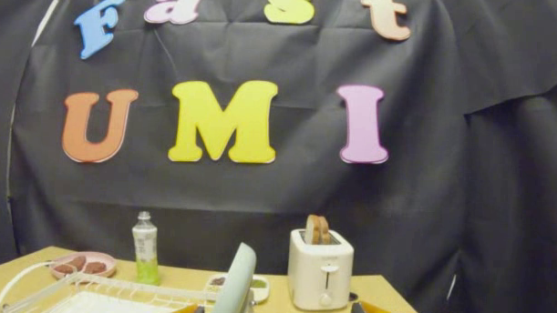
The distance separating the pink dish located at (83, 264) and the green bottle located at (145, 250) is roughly 24.9 centimeters.
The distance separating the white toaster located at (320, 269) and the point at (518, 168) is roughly 65.6 centimeters.
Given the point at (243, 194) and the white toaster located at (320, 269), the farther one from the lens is the point at (243, 194).
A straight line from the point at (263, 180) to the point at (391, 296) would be 52.9 centimeters long.
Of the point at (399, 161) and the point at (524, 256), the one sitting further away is the point at (399, 161).
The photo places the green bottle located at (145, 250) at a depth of 60.6 centimeters.
